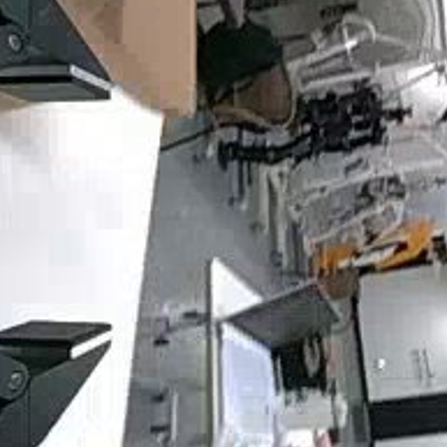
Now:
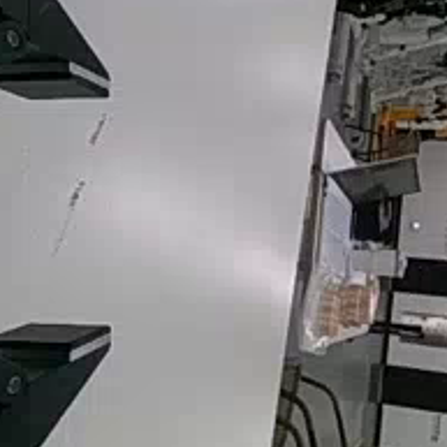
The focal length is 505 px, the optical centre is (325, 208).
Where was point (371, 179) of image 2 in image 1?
[279, 316]
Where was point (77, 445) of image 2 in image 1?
out of view
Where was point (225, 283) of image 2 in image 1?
out of view
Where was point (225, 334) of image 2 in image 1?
out of view
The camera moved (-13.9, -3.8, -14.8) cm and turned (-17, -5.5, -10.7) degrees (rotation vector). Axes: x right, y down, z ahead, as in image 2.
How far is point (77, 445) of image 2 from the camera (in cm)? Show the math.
Match in image 1: out of view, so can't triangulate
Estimated depth ≈ 30.6 cm
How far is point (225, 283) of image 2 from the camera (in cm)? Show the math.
Match in image 1: out of view, so can't triangulate
Estimated depth ≈ 49.8 cm
